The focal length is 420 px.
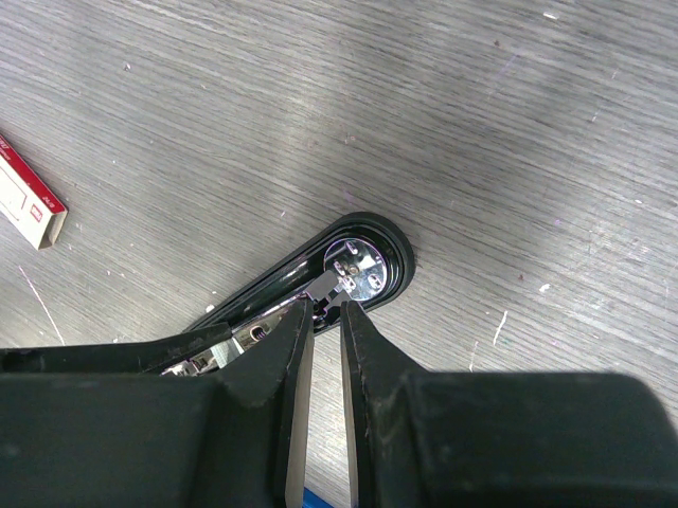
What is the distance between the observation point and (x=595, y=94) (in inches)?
5.00

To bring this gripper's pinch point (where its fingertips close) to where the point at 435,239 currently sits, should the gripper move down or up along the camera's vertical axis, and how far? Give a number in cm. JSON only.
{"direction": "up", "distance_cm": 2.6}

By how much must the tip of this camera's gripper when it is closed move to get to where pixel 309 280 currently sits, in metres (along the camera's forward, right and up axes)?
(0.046, -0.009, 0.007)

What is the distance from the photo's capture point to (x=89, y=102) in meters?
0.216

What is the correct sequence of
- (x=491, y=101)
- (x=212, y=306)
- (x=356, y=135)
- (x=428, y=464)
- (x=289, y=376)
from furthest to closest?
1. (x=212, y=306)
2. (x=356, y=135)
3. (x=491, y=101)
4. (x=289, y=376)
5. (x=428, y=464)

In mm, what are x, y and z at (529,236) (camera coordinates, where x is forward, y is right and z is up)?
(151, 72, 8)

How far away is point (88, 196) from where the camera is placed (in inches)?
9.66

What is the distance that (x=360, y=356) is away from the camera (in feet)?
0.299

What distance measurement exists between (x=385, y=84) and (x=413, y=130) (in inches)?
0.78

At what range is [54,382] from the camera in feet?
0.111

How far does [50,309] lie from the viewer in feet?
1.038

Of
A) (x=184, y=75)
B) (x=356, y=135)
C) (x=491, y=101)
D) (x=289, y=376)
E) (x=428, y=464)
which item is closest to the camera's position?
(x=428, y=464)

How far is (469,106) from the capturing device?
14.3 cm

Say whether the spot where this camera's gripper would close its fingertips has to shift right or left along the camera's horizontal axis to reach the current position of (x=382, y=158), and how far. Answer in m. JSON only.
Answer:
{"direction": "right", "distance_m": 0.022}

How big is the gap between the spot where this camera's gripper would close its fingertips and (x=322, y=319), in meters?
0.031

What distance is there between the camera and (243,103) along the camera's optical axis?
0.179 metres

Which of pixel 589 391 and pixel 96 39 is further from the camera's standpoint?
pixel 96 39

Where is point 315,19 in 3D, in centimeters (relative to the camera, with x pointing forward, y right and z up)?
(15.3, -0.7, 8.9)

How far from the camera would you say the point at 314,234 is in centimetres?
19.0

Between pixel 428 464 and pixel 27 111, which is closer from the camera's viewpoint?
pixel 428 464

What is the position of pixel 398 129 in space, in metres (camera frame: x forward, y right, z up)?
(0.156, 0.025, 0.049)

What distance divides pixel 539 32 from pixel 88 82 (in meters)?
0.208

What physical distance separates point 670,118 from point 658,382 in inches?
3.74

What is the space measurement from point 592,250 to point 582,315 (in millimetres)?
27

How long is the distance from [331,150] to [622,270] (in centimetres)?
11.6

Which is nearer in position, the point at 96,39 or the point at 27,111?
the point at 96,39

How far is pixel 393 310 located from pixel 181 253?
0.402 feet
